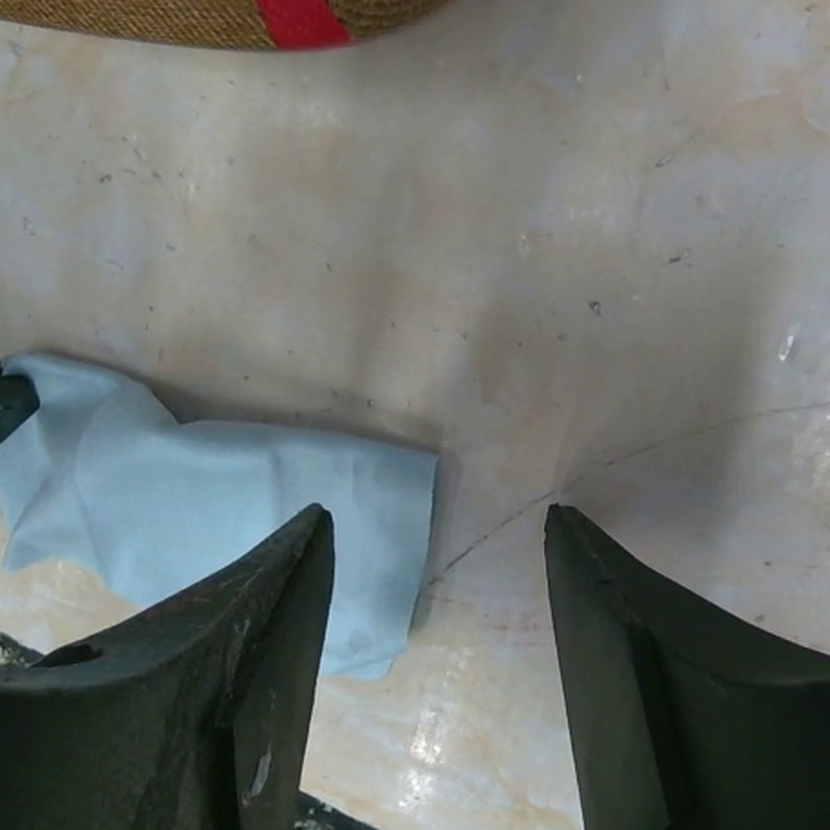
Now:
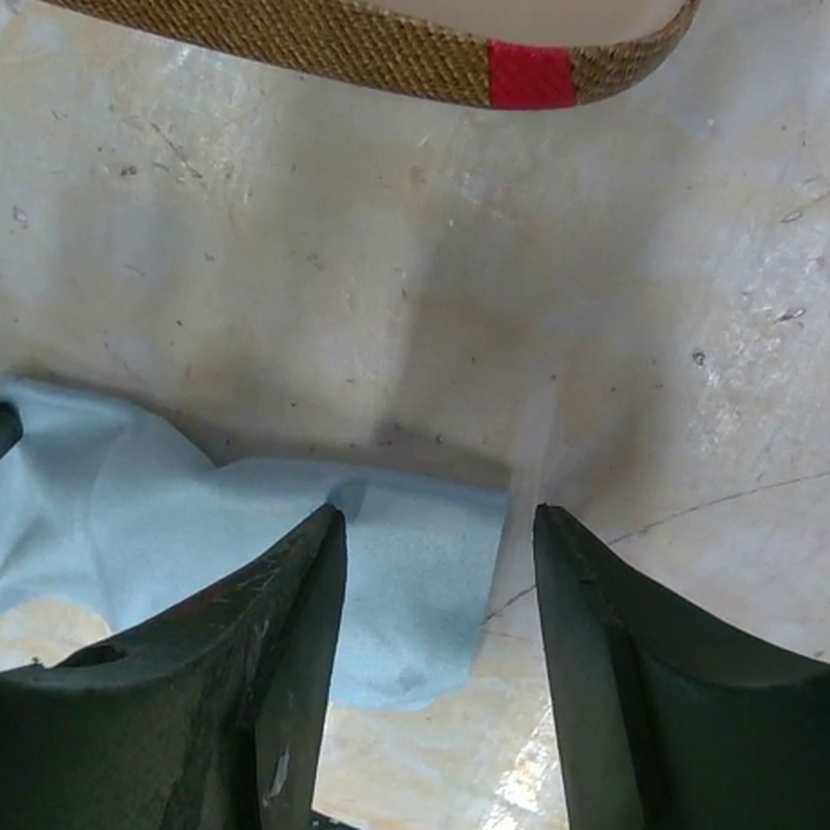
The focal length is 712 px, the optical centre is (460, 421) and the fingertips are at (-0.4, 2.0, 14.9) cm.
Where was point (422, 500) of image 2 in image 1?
[360, 463]
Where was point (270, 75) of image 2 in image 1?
[206, 82]
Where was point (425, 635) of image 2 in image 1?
[369, 597]
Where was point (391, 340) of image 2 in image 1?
[321, 311]
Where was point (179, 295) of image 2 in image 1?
[150, 283]
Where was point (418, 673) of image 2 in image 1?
[365, 636]
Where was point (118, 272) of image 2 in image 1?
[102, 266]
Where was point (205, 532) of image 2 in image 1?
[175, 489]
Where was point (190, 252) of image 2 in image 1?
[156, 244]
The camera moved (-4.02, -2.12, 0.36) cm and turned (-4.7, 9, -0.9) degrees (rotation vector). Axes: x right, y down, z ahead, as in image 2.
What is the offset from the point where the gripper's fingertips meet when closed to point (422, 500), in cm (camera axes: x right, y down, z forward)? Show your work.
Same point in image 1: (360, 463)
Lens distortion: small
Corrected for the turn = (360, 463) rotated by (4.7, -9, 0.9) degrees = (242, 402)
Disparity in x = 242 - 422 = -180 px
Pixels from centre = 242 - 460 = -218 px
Depth = (focal length * move right - pixels from centre * move ahead) / disparity = (712 * (-4.02) - (-218) * 0.36) / (-180) = (-2862.24 - (-78.48)) / (-180) = -2783.76 / (-180) = 15.5 cm
Right of the camera = (x - centre x) * depth / focal length = (422 - 460) * 15.5 / 712 = -0.8 cm
Down from the camera = (y - centre y) * depth / focal length = (500 - 421) * 15.5 / 712 = 1.7 cm
Offset = (right, down, depth) - fingertips = (-0.8, 1.7, 15.5) - (-0.4, 2.0, 14.9) = (-0.4, -0.3, 0.6) cm
If I closed now, would that point be between the fingertips? maybe
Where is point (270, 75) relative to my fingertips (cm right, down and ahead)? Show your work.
Same point in image 1: (206, 82)
Lens distortion: small
Corrected for the turn = (206, 82) rotated by (4.7, -9, 0.9) degrees = (62, -27)
Disparity in x = 62 - 270 = -208 px
Pixels from centre = 62 - 460 = -398 px
Depth = (focal length * move right - pixels from centre * move ahead) / disparity = (712 * (-4.02) - (-398) * 0.36) / (-208) = (-2862.24 - (-143.28)) / (-208) = -2718.96 / (-208) = 13.1 cm
Right of the camera = (x - centre x) * depth / focal length = (270 - 460) * 13.1 / 712 = -3.5 cm
Down from the camera = (y - centre y) * depth / focal length = (75 - 421) * 13.1 / 712 = -6.4 cm
Offset = (right, down, depth) - fingertips = (-3.5, -6.4, 13.1) - (-0.4, 2.0, 14.9) = (-3.1, -8.4, -1.8) cm
If I closed now, would that point be between the fingertips? no
